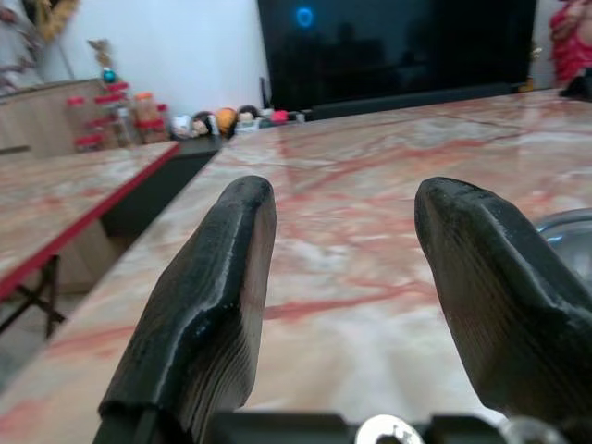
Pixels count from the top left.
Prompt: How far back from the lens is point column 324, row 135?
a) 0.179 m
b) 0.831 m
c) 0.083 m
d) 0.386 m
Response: b

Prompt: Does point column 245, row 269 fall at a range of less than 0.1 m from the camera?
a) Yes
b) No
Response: a

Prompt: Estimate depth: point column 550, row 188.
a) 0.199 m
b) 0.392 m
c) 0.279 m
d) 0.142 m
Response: b

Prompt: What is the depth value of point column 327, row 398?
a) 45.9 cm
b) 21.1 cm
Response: b

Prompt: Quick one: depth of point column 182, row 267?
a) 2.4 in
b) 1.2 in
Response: a

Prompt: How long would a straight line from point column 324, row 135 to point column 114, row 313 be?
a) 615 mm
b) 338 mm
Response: a

